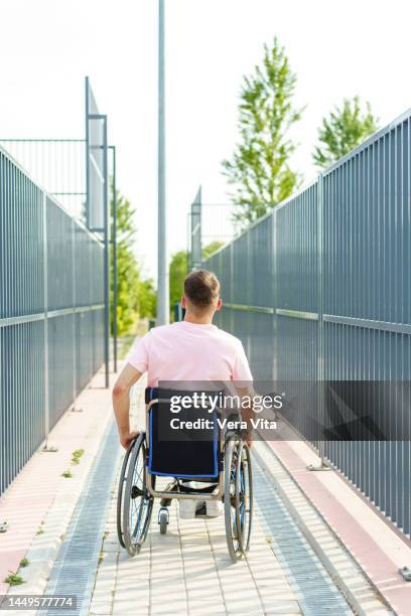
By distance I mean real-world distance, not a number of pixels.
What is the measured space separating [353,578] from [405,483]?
0.57 meters

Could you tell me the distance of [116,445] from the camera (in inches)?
383

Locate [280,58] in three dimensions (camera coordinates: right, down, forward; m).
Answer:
(3.17, -10.53, 42.75)

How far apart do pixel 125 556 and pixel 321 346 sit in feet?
9.48

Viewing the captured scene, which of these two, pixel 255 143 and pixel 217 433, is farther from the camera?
pixel 255 143

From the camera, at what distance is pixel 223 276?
19.3 meters

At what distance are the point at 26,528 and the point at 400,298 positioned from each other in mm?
2706

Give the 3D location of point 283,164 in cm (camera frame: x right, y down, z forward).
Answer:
(328, -603, 4250)

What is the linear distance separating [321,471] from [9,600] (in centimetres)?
367

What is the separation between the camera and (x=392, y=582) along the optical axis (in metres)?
5.01

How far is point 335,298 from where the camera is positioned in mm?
7332

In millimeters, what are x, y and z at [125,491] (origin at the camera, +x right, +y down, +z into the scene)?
(-419, 962, 5297)

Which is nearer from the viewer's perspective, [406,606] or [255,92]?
[406,606]

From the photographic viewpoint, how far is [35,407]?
28.5 ft

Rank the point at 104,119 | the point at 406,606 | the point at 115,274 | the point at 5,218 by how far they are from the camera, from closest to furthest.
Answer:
the point at 406,606 < the point at 5,218 < the point at 104,119 < the point at 115,274

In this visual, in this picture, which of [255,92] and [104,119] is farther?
[255,92]

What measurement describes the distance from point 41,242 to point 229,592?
4.87 m

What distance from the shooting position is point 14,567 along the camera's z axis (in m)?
5.38

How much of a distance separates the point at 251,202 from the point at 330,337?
34662mm

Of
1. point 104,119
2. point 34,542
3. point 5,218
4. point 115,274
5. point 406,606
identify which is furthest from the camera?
point 115,274

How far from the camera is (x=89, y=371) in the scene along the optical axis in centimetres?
1603

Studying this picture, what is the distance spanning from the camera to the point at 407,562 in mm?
5355

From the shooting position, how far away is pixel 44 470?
8.23 meters
